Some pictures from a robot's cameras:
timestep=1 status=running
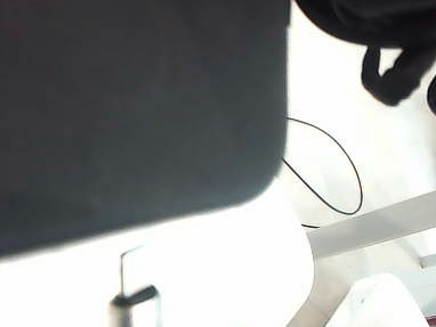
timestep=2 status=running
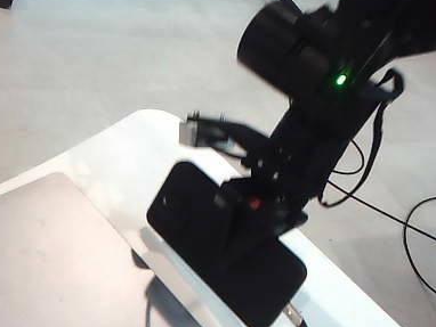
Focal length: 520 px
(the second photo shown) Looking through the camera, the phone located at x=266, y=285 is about 45.5 cm away.
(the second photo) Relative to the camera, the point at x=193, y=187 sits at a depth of 48.4 cm.
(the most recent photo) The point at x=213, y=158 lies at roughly 63.4 cm from the camera.
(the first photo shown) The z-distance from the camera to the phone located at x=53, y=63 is 6.7 cm.
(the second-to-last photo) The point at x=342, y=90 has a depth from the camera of 233.4 cm.
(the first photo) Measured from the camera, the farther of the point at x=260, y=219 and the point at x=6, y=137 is the point at x=260, y=219.
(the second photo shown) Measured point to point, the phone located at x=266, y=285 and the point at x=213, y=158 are 21.8 cm apart.
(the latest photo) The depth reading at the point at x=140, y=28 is 203.0 cm.
